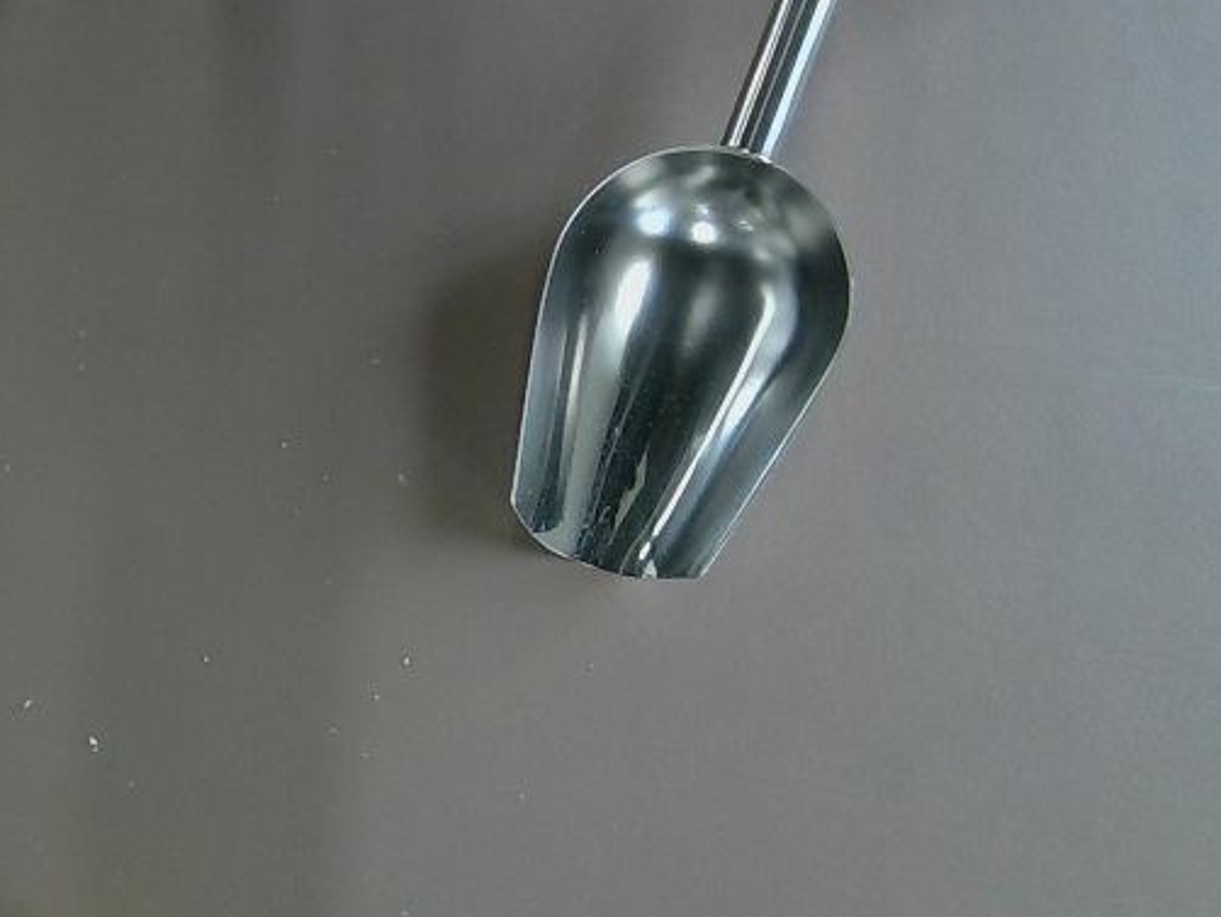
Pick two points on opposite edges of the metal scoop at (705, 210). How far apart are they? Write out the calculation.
Actual size ≈ 7.9 cm
Edge pixels: (617, 172), (847, 271)
Size in pixels = √((847 − 617)² + (271 − 172)²) = 250 px
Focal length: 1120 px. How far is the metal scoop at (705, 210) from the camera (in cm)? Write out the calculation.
Depth = focal length × actual size ÷ size in pixels = 1120 × 7.9 ÷ 250 = 35.4 cm
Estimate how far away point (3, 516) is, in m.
0.397
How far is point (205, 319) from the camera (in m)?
0.400
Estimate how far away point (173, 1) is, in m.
0.407
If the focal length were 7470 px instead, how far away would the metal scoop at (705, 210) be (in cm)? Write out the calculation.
Depth = focal length × actual size ÷ size in pixels = 7470 × 7.9 ÷ 250 = 236.1 cm
